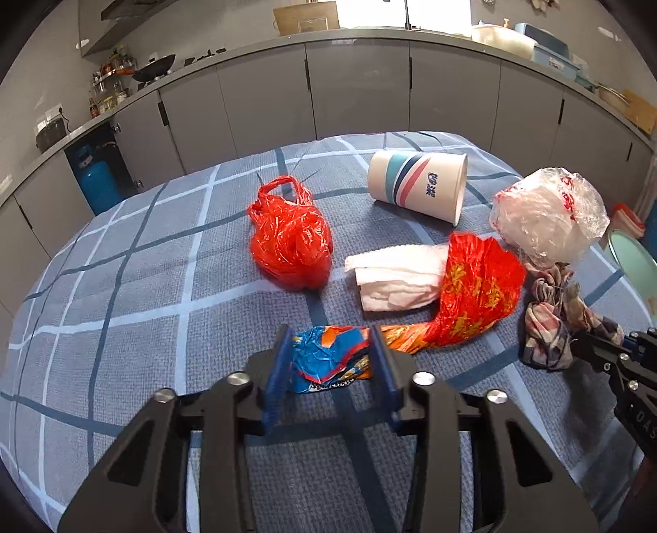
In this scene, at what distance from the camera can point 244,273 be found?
19.4cm

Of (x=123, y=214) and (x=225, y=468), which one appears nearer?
(x=225, y=468)

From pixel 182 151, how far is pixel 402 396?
154.1 cm

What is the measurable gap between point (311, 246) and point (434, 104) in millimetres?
1106

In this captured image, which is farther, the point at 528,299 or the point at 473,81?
the point at 473,81

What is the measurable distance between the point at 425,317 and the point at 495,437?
0.368ft

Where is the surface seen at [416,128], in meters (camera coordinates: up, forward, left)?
(0.635, 0.969, -0.393)

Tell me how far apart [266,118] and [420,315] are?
118.0cm

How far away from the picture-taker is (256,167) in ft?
1.064

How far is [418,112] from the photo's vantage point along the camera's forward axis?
0.906m

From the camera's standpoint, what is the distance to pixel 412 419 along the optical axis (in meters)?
0.065

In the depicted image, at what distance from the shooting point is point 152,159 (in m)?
1.166

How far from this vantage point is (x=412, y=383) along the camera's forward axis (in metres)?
0.076

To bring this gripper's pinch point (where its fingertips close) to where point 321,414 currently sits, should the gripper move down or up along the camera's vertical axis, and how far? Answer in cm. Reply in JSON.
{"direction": "down", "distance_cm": 4.3}

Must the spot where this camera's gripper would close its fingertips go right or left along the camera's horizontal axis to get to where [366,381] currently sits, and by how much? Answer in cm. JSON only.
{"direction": "right", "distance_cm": 2.2}

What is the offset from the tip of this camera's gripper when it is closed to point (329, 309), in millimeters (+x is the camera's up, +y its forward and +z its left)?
(8, 37, -1)

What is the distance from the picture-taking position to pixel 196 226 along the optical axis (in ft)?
0.830

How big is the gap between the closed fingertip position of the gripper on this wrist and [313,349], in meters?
0.013

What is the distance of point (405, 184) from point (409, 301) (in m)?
0.108

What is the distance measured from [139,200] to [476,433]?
49.8 centimetres

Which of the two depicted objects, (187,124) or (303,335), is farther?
(187,124)

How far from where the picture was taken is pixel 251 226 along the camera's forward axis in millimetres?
235

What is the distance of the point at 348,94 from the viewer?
35.14 inches

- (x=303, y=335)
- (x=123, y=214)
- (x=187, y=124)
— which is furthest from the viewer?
(x=187, y=124)

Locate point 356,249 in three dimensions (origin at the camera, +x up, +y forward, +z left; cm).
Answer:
(1.6, 20.2, -2.2)

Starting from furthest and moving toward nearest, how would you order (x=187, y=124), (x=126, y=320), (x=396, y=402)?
(x=187, y=124) → (x=126, y=320) → (x=396, y=402)

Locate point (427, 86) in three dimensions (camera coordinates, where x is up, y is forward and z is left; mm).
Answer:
(775, 804, -417)
